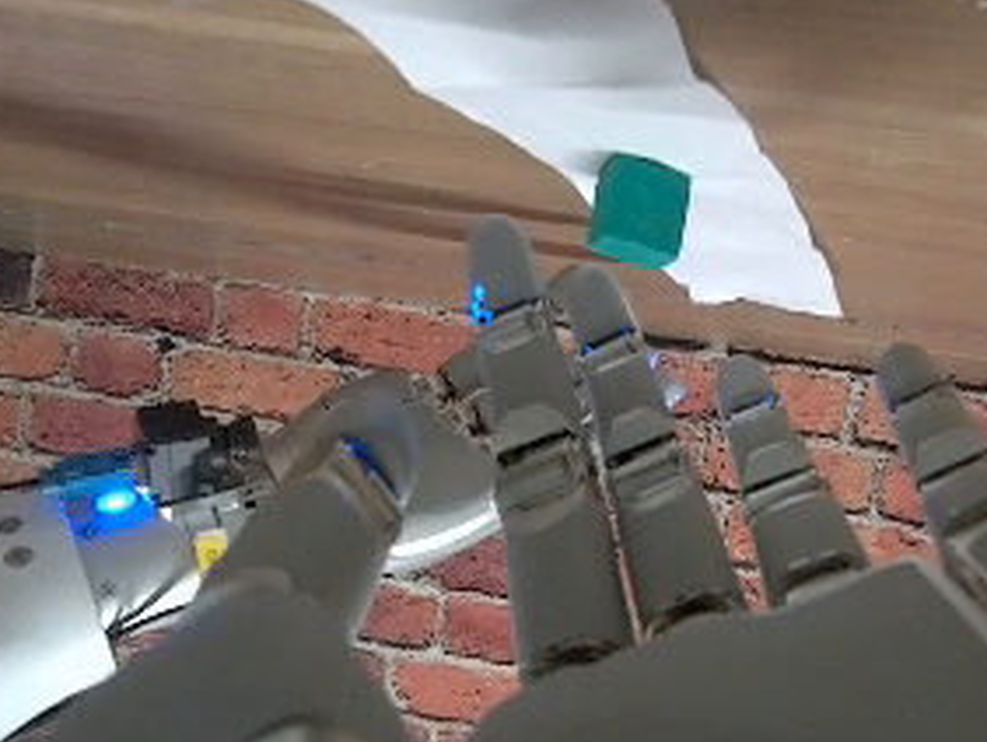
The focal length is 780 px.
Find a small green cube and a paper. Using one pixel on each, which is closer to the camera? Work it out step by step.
Small green cube: pixel (638, 215), depth ≈ 24.7 cm
Paper: pixel (516, 15), depth ≈ 16.2 cm
Comparison: 16.2 < 24.7
Closer to the camera: paper
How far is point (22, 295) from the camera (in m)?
0.813
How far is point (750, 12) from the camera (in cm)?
14.9
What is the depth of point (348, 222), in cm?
41.2
